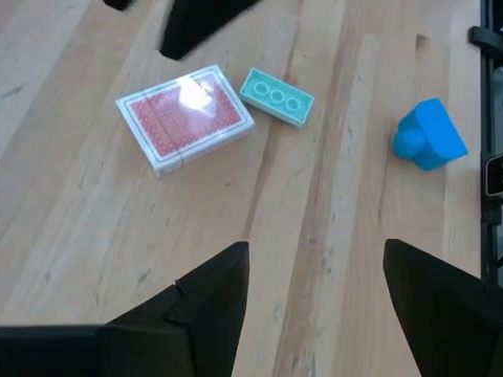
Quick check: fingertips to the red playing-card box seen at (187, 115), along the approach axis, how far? Roughly 18.1 centimetres ahead of the tips.
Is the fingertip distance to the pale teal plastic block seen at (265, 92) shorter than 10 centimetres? no
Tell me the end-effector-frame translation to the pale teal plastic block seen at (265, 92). Move 2.7 centimetres to the left, 3.5 centimetres up and 22.1 centimetres forward.
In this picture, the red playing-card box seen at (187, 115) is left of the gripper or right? That's left.
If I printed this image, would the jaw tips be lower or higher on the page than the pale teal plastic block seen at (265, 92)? The jaw tips are lower in the image.
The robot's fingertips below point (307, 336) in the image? No.
